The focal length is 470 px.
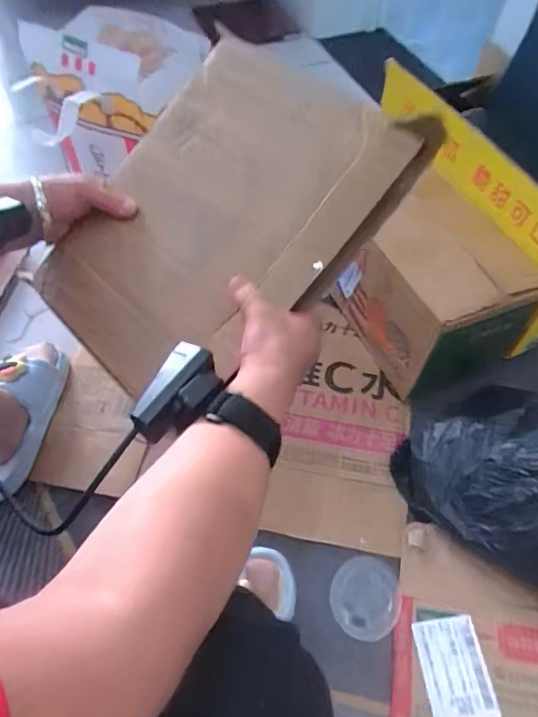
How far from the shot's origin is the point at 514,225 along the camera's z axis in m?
0.659

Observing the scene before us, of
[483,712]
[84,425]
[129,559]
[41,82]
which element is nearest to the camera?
[129,559]

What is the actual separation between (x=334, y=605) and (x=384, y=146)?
53.3 cm

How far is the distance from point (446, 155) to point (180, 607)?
72.4cm

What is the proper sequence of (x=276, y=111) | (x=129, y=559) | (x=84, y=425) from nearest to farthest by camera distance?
(x=129, y=559) < (x=276, y=111) < (x=84, y=425)

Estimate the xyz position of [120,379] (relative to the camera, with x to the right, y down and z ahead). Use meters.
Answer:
(-0.133, 0.019, 0.421)

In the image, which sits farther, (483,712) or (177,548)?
(483,712)

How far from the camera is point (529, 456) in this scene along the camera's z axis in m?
0.535

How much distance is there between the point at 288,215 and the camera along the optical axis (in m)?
0.416

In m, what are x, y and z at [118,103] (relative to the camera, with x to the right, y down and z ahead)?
(-0.254, -0.430, 0.794)

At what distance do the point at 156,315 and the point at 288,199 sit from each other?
0.159m

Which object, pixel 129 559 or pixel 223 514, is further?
pixel 223 514

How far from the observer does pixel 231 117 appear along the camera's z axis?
0.449 meters

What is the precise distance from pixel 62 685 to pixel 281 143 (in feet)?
1.352

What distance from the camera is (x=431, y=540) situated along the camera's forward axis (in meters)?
0.618

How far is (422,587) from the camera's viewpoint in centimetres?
59.1

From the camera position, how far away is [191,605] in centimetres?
22.4

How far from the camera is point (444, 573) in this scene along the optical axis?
0.592 m

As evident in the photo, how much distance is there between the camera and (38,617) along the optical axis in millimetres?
203

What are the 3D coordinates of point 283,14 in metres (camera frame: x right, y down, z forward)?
(0.052, -1.202, 1.641)

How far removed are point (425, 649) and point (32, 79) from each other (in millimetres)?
1058

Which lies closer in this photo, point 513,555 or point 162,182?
point 162,182

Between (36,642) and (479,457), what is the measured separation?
1.732 feet
